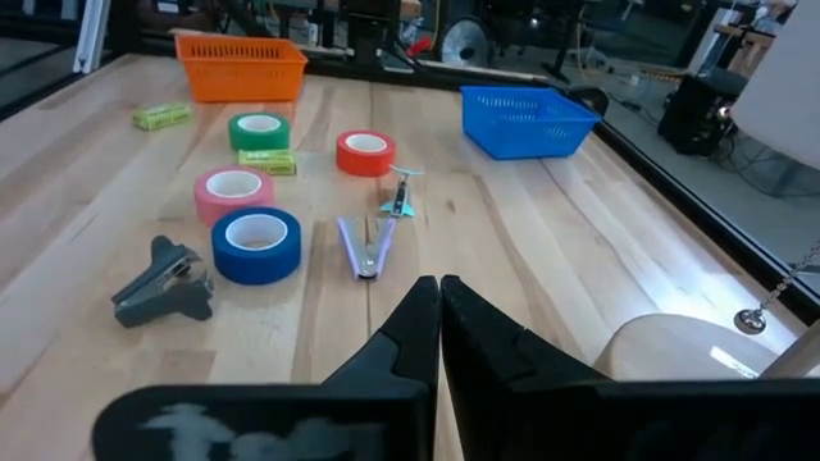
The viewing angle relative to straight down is 54 deg.
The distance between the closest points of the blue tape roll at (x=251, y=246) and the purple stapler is 31 mm.
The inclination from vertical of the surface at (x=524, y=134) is 0 deg.
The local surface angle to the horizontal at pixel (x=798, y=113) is 68 deg.
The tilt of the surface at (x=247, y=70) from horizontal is 84 deg.
